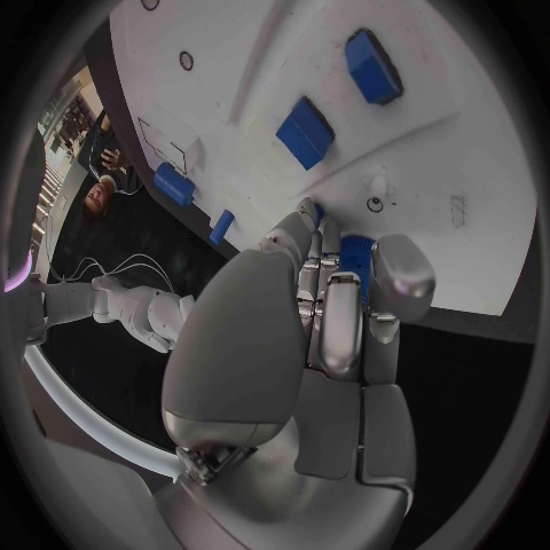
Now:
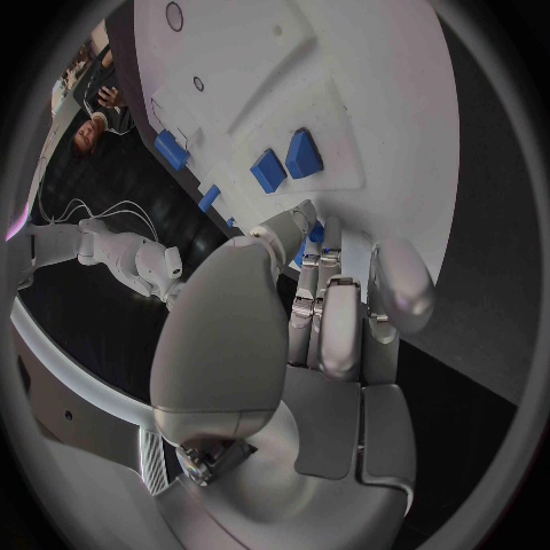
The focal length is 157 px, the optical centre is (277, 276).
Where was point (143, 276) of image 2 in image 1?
[158, 332]
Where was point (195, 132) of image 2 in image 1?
[193, 144]
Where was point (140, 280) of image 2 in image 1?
[154, 336]
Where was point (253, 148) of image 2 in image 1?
[274, 114]
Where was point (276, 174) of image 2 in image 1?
[319, 133]
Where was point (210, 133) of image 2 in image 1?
[211, 138]
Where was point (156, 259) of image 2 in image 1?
[170, 311]
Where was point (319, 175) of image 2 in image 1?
[390, 113]
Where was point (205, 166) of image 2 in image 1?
[213, 192]
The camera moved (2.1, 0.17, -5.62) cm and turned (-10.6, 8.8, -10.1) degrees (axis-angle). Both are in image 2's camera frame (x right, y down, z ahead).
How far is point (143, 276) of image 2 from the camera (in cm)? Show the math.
In image 1: (158, 332)
Lens distortion: too large to triangulate
Depth ≈ 27.0 cm
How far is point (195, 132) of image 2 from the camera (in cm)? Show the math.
In image 1: (193, 144)
Lens distortion: too large to triangulate
Depth ≈ 13.7 cm
